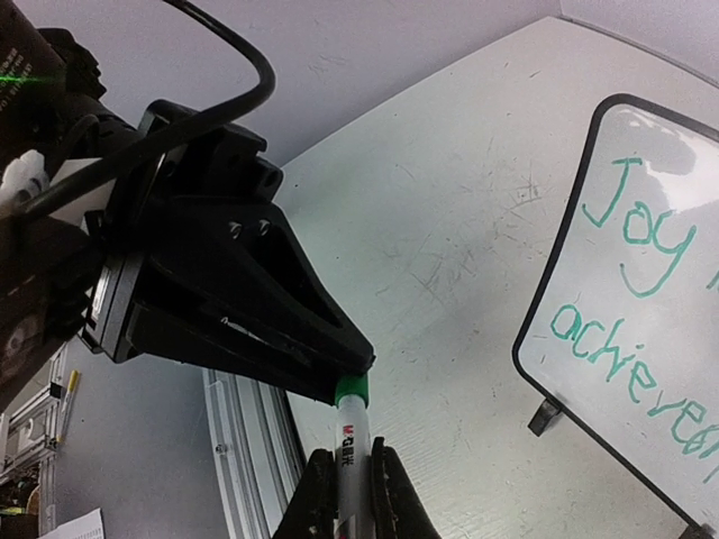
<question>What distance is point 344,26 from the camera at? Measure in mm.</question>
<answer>533 mm</answer>
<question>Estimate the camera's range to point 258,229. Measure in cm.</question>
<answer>14.8 cm</answer>
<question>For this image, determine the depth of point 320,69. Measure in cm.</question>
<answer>57.2 cm</answer>
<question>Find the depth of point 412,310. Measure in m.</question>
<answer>0.383 m</answer>
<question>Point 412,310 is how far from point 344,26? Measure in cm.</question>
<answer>46.2 cm</answer>
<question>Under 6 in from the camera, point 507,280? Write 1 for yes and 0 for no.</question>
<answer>0</answer>
